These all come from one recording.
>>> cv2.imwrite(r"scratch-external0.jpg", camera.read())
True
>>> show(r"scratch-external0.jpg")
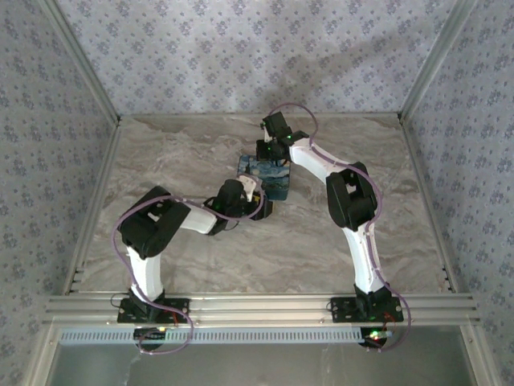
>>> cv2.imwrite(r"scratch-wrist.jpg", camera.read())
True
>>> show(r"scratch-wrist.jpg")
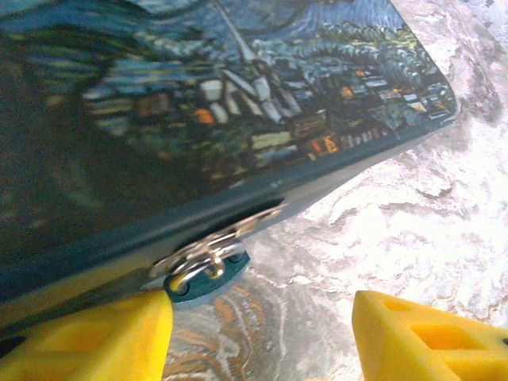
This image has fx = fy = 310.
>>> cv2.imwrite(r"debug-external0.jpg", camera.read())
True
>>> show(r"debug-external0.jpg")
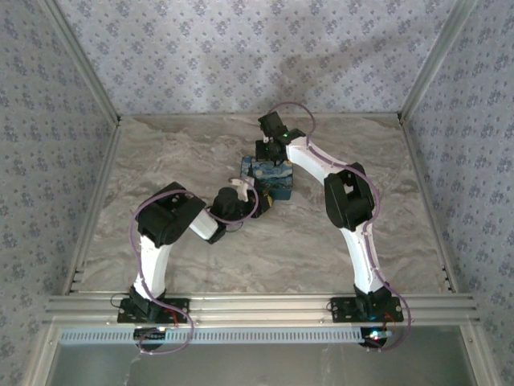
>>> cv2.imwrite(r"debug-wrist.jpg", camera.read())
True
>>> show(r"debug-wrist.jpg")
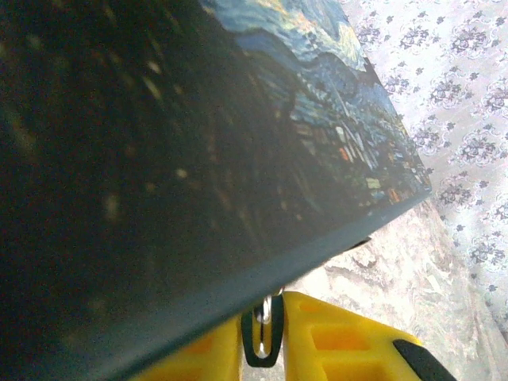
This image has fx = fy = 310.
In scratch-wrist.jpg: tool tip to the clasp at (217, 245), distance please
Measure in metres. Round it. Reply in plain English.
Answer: Roughly 0.03 m.
